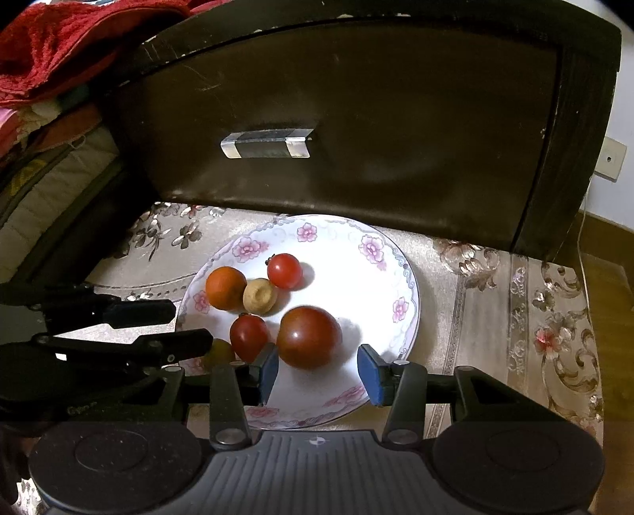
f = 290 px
Prompt: Imagine someone sliding the tan round fruit at (260, 295) over to the plate at (400, 273). Right or left, in the image?
Response: right

Prompt: Against the orange fruit at (225, 287), is the plate at (400, 273) positioned right or left in this shot?
Response: right

Prompt: Can you tell me if the small red tomato at (284, 270) is too wide for a gripper that opens to 4 cm? True or false?
Response: False

Prompt: Measured from the camera's view, what's the offset of the small red tomato at (284, 270) from the tan round fruit at (260, 295) in left/right, up/down and forward/back? Answer in cm. Positive means left and up and forward.
Response: -1.7, 1.9, 1.1

Prompt: The spot occupied by the small red tomato at (284, 270) is where the big dark-red tomato at (309, 337) needs to end up; what move in the camera's left/right, up/down and forward/back directions gets it there? Answer in cm. Positive means left and up and forward.
Response: 2.1, 4.0, 5.8

